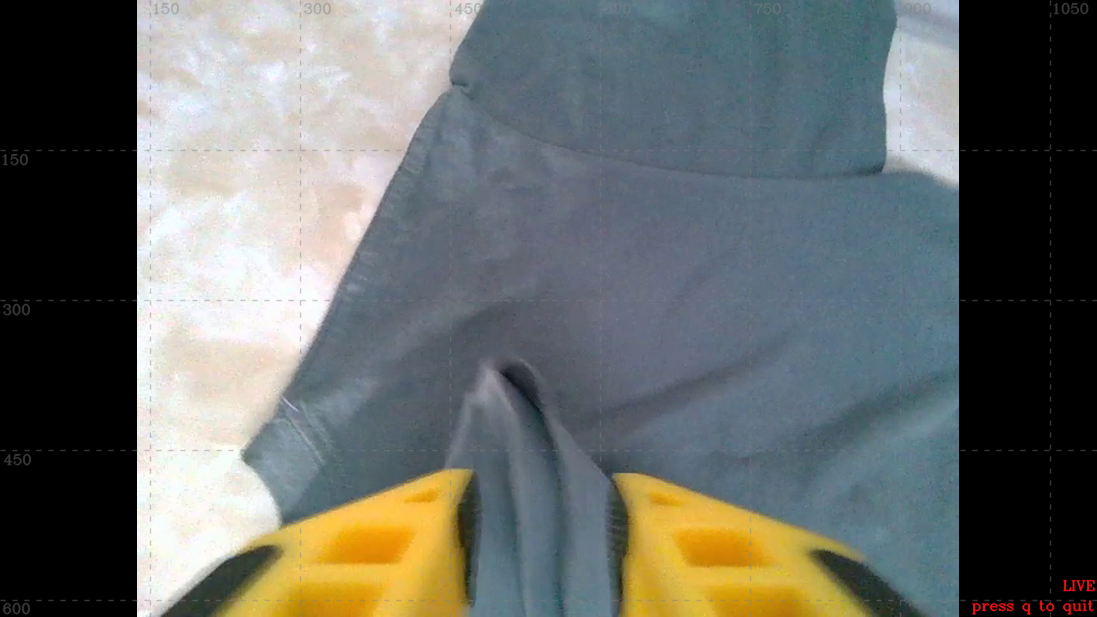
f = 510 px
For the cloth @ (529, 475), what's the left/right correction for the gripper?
0.2 inches to the left
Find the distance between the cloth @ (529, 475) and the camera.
8.1 inches
